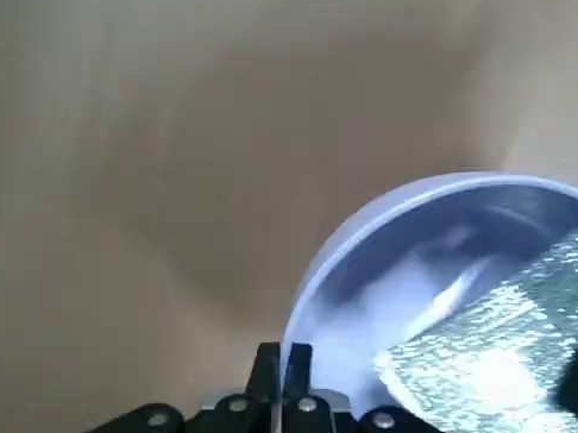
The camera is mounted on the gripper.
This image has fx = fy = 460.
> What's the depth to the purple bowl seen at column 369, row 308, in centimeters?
17.4cm
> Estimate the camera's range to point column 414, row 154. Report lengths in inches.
7.8in
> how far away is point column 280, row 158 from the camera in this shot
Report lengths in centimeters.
19.4cm
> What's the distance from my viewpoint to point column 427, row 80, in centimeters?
18.9cm
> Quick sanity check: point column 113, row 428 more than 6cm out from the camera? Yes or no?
Yes
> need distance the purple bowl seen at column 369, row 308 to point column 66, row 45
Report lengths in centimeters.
15.1cm
